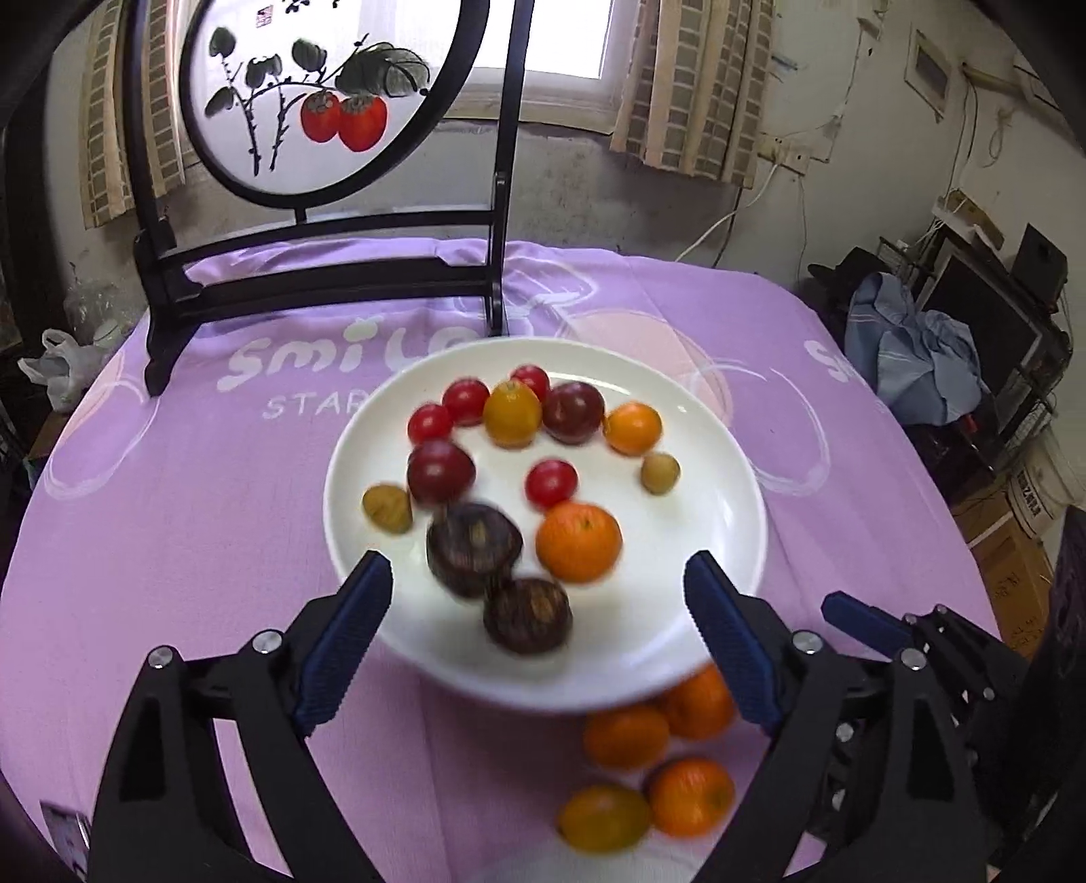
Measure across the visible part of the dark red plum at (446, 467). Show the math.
Real size ~ 3.8 cm
Endpoints: (407, 485), (470, 457)
Apparent size = sqrt((470 - 407)**2 + (485 - 457)**2) = 69 px
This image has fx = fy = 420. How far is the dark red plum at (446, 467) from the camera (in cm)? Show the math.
Distance from the camera = focal length * real size / apparent size = 420 * 3.8 / 69 = 23.1 cm
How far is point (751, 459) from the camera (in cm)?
28.4
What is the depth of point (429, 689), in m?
0.172
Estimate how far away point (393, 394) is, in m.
0.260
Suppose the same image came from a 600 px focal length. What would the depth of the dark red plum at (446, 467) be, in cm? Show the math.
Distance from the camera = focal length * real size / apparent size = 600 * 3.8 / 69 = 33.0 cm
